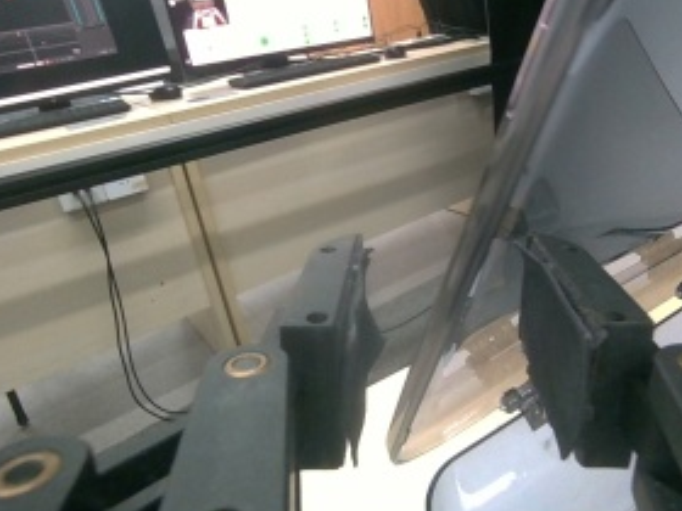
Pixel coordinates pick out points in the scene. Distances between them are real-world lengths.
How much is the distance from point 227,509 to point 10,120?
~151.3 centimeters.
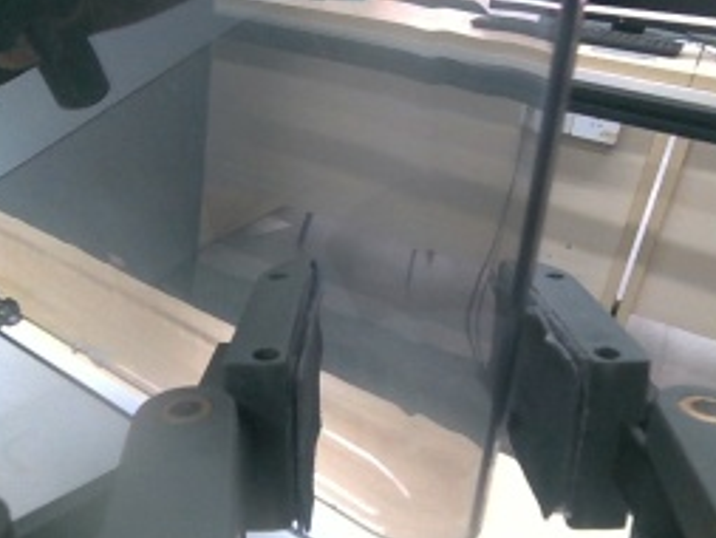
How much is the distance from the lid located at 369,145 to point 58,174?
~11.3 centimeters.
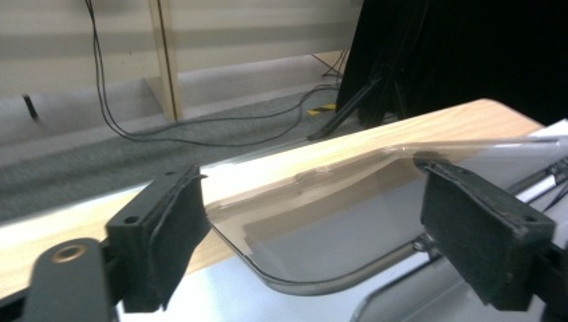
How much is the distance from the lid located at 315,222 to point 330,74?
~188.8 centimeters.
